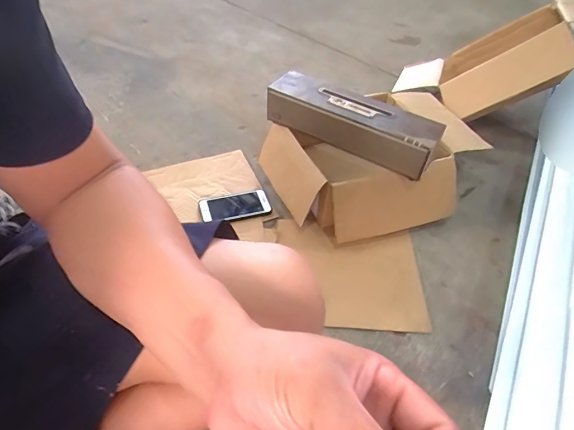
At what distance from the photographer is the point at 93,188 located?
1.083 feet

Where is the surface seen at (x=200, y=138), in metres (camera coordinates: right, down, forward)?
(-0.255, -0.227, 1.125)

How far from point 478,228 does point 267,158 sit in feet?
1.83

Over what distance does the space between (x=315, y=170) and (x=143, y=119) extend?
0.66 meters

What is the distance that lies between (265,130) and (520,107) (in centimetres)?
79.1

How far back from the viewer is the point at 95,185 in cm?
33.2

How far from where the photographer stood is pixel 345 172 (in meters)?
1.00

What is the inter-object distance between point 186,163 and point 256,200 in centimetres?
23.5

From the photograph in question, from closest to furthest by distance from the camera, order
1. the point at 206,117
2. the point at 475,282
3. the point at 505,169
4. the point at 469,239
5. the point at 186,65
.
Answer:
the point at 475,282
the point at 469,239
the point at 505,169
the point at 206,117
the point at 186,65

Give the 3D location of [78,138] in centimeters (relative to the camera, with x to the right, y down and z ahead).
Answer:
(-17.3, -6.3, 31.5)

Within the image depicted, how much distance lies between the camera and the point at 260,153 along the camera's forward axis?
40.16 inches

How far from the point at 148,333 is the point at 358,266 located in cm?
63.3

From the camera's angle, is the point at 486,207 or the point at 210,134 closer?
the point at 486,207

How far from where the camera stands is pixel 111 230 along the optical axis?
31.3cm

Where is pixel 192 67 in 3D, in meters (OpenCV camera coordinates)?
(-0.366, -0.570, 1.471)

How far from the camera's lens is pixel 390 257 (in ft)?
2.71

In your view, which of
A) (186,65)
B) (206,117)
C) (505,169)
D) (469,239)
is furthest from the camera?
(186,65)

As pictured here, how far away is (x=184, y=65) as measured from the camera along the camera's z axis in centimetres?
148.7

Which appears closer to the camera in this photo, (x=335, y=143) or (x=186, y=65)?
(x=335, y=143)

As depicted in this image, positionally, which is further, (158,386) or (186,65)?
(186,65)

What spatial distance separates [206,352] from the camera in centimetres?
22.1

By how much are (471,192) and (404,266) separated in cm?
37.1

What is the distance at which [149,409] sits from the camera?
0.33m
